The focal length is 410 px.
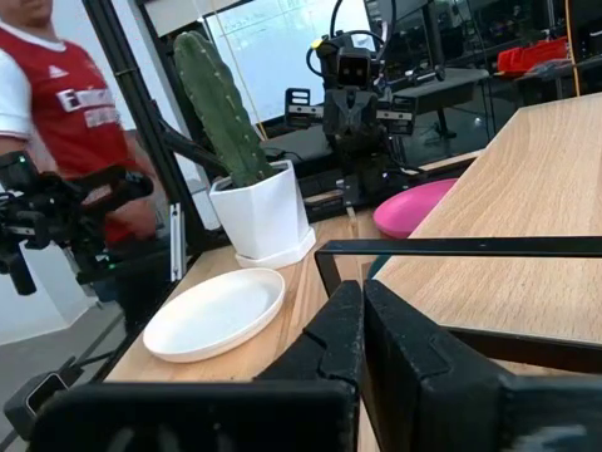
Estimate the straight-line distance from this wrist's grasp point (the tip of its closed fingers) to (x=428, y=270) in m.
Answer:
0.098

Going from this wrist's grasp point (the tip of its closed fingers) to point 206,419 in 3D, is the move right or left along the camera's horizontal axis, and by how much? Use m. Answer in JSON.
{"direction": "left", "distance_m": 0.025}

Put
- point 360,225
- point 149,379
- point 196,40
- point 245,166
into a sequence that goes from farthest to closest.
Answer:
point 360,225 → point 245,166 → point 196,40 → point 149,379

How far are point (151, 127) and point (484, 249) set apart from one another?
725mm

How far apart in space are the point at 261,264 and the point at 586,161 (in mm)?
460

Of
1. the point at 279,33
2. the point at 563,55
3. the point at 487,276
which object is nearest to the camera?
the point at 487,276

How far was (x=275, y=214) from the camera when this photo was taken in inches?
23.66

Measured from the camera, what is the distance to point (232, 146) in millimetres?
597

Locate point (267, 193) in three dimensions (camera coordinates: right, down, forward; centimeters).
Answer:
(-4.6, -4.6, 58.4)

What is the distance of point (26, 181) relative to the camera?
757 millimetres

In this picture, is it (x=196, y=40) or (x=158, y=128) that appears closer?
(x=196, y=40)

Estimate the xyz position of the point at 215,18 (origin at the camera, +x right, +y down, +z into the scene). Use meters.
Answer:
(-0.731, -1.778, 3.503)

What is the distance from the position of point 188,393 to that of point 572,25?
2645 mm

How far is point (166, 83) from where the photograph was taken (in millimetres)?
3792

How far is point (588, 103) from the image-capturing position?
0.385 m

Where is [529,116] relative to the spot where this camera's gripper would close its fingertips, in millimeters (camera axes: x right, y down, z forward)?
(224, -134, 303)

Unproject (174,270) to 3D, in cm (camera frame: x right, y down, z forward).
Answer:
(-22.7, 8.1, 74.7)

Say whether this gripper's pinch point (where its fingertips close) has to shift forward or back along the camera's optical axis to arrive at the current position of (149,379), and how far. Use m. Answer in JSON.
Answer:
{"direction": "forward", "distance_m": 0.354}

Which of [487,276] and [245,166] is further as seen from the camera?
[245,166]

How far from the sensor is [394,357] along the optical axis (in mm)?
71

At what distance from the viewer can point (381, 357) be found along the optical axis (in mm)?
80

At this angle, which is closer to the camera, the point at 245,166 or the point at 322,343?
the point at 322,343

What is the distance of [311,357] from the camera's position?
64 mm

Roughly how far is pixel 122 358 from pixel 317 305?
0.259m

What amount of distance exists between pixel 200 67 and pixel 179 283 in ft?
1.182

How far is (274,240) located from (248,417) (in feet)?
1.915

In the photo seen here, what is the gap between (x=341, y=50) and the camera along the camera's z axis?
1.888ft
